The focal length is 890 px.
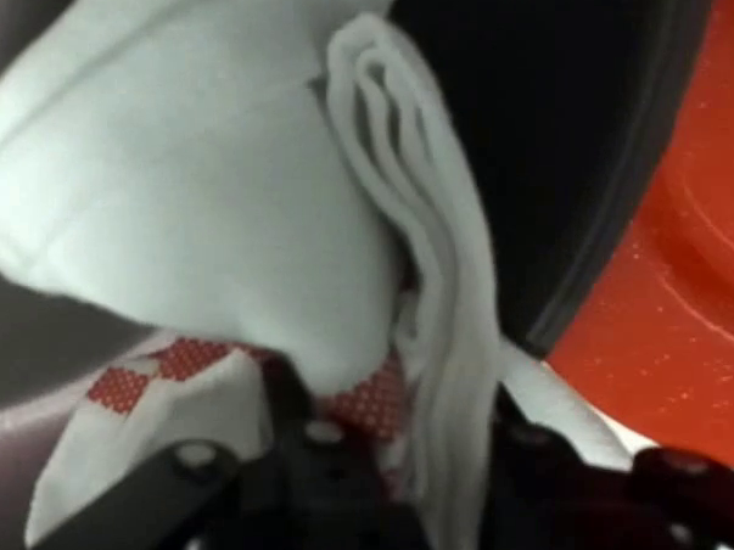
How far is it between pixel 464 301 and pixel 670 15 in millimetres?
51

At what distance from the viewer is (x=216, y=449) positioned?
4.72 inches

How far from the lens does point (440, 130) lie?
0.138 metres

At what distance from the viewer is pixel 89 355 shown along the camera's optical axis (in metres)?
0.212

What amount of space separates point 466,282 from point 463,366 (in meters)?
0.013

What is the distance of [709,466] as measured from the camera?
0.132m

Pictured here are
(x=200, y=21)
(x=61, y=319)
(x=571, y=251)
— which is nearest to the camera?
(x=200, y=21)

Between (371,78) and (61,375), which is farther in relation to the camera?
(61,375)

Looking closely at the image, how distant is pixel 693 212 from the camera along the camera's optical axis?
226mm

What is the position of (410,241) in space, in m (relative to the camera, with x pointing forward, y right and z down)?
(0.142, 0.006, -0.005)

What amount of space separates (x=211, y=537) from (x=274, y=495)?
11 millimetres

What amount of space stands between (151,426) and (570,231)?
0.077 m

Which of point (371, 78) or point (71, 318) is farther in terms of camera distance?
point (71, 318)

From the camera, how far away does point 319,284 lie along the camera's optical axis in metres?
0.139

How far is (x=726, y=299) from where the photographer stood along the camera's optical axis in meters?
0.239

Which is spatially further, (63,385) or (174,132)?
(63,385)

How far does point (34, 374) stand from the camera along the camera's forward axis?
212 mm

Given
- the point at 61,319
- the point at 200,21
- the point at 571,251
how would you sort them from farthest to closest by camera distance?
the point at 61,319 > the point at 571,251 > the point at 200,21

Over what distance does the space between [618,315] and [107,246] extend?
137 millimetres

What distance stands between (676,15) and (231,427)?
9.0cm

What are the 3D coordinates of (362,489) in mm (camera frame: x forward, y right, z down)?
(112, -1, 27)

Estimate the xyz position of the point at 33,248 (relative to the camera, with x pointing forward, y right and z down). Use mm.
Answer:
(136, -53, -4)

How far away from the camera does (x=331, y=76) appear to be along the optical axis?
0.139m
